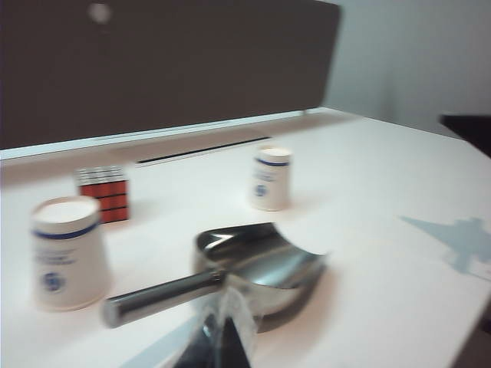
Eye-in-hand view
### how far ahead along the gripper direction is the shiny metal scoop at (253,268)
Approx. 22.5 cm

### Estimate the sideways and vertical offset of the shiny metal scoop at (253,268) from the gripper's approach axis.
Right: 0.9 cm, down: 18.6 cm

